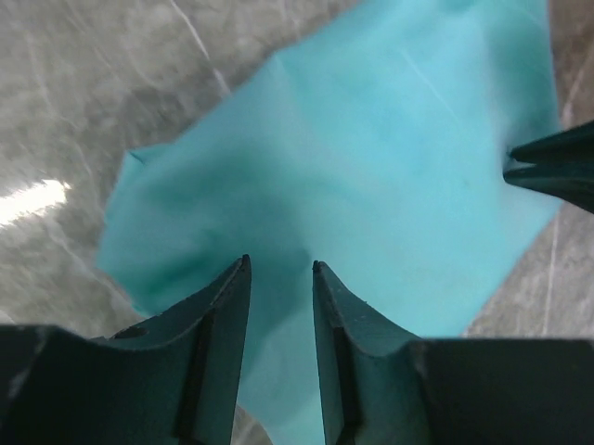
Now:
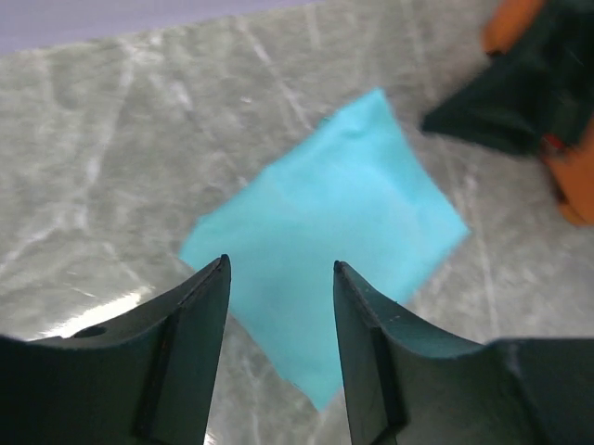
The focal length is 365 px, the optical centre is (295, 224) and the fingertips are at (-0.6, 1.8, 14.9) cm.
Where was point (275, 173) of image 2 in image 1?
[291, 70]
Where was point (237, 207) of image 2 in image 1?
[208, 138]
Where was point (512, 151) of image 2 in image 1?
out of view
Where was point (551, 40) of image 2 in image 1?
out of view
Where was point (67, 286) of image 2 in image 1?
out of view
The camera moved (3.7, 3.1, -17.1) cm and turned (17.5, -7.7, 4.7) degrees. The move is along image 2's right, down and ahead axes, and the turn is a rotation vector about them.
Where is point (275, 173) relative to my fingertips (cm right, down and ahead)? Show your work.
In image 1: (291, 70)
Lens distortion: small
With the camera's turn undone = (291, 70) rotated by (-17.5, 7.7, -4.7) degrees = (332, 188)
Disparity in x = 332 - 275 = 57 px
Pixels from centre = 332 - 295 = 37 px
Depth = (focal length · move right - pixels from centre · move ahead) / disparity = (365 · 3.7 - 37 · (-17.1)) / 57 = (1350.5 - (-632.7)) / 57 = 1983.2 / 57 = 34.8 cm
Right of the camera = (x - centre x) · depth / focal length = (275 - 295) · 34.8 / 365 = -1.9 cm
Down from the camera = (y - centre y) · depth / focal length = (173 - 224) · 34.8 / 365 = -4.9 cm
Offset = (right, down, depth) - fingertips = (-1.9, -4.9, 34.8) - (-0.6, 1.8, 14.9) = (-1.3, -6.7, 19.9) cm
Between the fingers? no
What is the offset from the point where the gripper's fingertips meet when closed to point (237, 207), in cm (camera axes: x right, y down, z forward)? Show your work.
In image 1: (208, 138)
Lens distortion: small
With the camera's turn undone = (208, 138) rotated by (-17.5, 7.7, -4.7) degrees = (258, 257)
Disparity in y = 257 - 207 = 50 px
Pixels from centre = 257 - 224 = 33 px
Depth = (focal length · move down - pixels from centre · move ahead) / disparity = (365 · 3.1 - 33 · (-17.1)) / 50 = (1131.5 - (-564.3)) / 50 = 1695.8 / 50 = 33.9 cm
Right of the camera = (x - centre x) · depth / focal length = (237 - 295) · 33.9 / 365 = -5.4 cm
Down from the camera = (y - centre y) · depth / focal length = (207 - 224) · 33.9 / 365 = -1.6 cm
Offset = (right, down, depth) - fingertips = (-5.4, -1.6, 33.9) - (-0.6, 1.8, 14.9) = (-4.8, -3.4, 19.0) cm
Between the fingers? no
